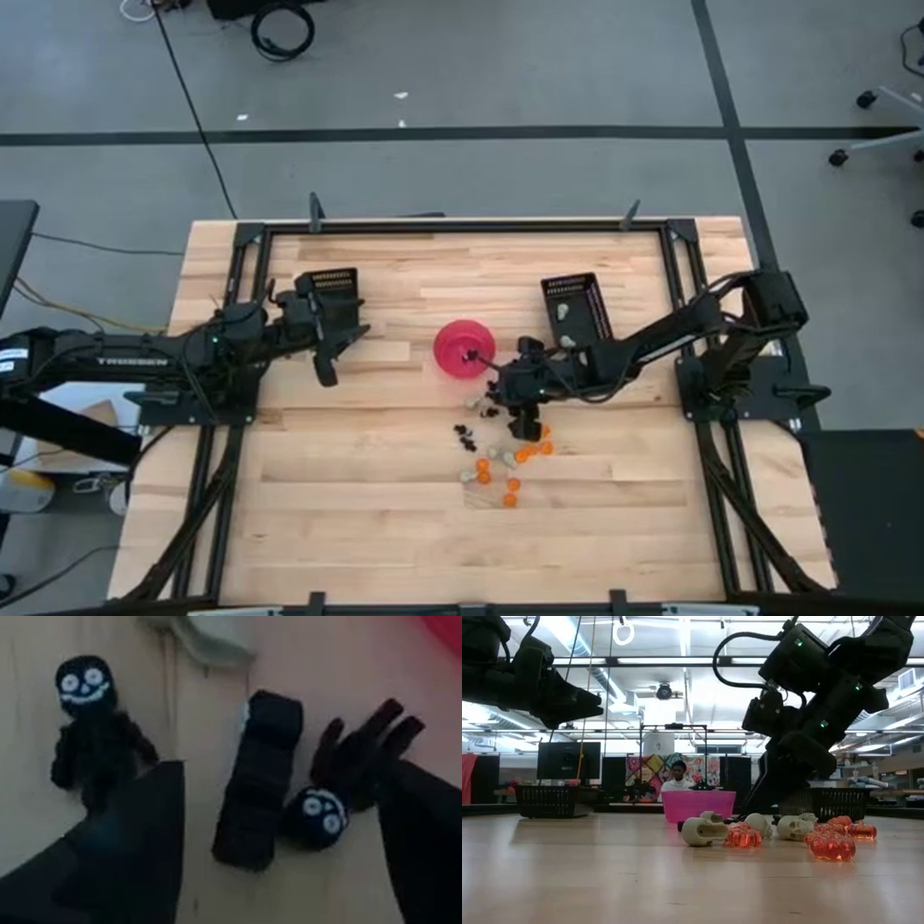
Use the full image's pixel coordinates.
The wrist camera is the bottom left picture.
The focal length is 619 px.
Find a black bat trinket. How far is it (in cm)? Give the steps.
Pixel: (301, 793)
Opposite edges: (299, 848), (393, 698)
Apparent size = √((393 - 299)² + (848 - 698)²) = 177 px
Actual size ≈ 3.8 cm
Distance = focal length · actual size / apparent size = 619 · 3.8 / 177 = 13.3 cm
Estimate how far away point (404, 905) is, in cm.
9.4
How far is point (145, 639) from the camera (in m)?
0.139
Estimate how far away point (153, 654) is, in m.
0.137
